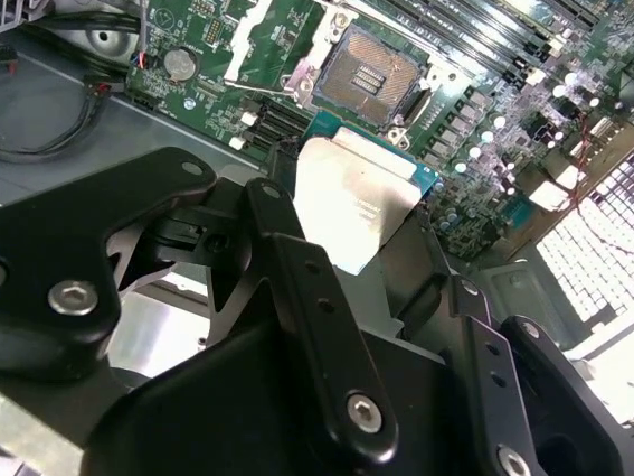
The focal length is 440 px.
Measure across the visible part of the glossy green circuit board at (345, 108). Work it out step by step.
Real size ≈ 31.3 cm
Opposite edges: (153, 108), (614, 108)
Size in the image = 614 - 153 = 461 px
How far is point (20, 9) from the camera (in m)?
0.26
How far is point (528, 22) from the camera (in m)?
0.27
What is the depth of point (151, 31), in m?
0.28
